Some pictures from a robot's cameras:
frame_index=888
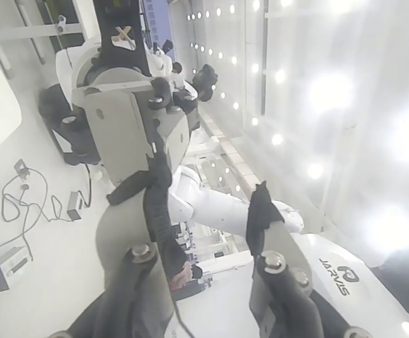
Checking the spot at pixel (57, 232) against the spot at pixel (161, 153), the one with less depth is the spot at pixel (161, 153).
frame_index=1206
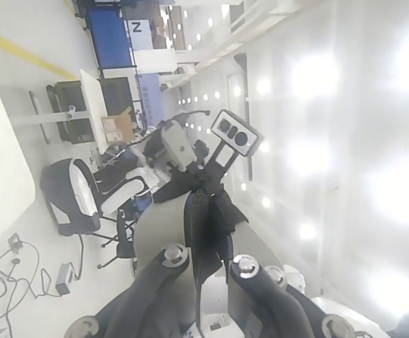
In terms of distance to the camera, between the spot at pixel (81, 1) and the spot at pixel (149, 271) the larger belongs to the spot at pixel (81, 1).
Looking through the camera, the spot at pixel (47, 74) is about 10 ft away.
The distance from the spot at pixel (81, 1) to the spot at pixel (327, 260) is 23 ft.
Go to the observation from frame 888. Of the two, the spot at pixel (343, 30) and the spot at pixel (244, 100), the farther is the spot at pixel (244, 100).
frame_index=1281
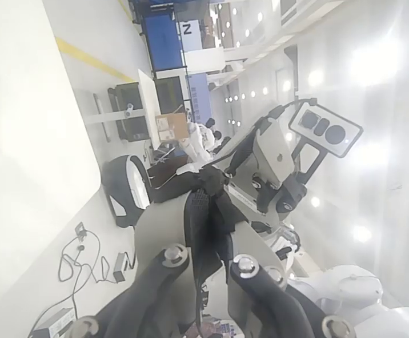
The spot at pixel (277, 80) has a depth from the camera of 24 ft.
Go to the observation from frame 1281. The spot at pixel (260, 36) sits 23 ft from the camera.
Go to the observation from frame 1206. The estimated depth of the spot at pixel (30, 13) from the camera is 10 ft.
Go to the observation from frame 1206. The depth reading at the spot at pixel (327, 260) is 15 ft.
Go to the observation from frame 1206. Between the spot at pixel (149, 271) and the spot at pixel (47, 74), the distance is 12 ft.
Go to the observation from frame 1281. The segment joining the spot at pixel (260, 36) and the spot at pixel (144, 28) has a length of 10 ft.
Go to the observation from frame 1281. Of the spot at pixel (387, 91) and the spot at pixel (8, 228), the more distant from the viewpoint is the spot at pixel (387, 91).
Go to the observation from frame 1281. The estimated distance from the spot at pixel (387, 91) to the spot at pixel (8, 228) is 17 ft.
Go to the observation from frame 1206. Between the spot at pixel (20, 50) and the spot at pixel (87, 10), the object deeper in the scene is the spot at pixel (87, 10).
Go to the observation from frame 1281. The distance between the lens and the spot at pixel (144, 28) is 20 ft.
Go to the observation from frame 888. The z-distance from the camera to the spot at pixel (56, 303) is 6 ft.
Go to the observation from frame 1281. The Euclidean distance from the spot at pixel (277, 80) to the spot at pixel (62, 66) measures 24 ft.
